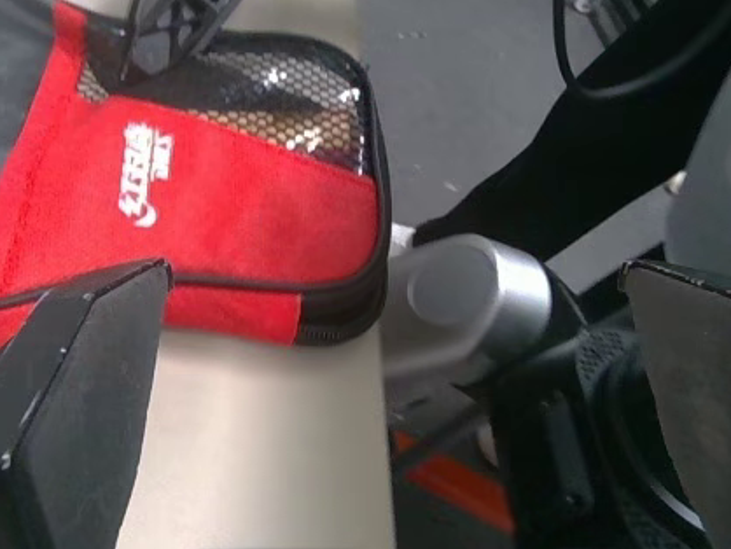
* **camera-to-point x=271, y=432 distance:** 203 millimetres.
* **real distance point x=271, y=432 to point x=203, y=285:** 48 millimetres.
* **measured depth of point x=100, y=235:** 196 millimetres.
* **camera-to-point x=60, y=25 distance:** 237 millimetres.
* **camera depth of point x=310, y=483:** 198 millimetres.
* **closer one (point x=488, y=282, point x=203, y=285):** Point x=203, y=285.
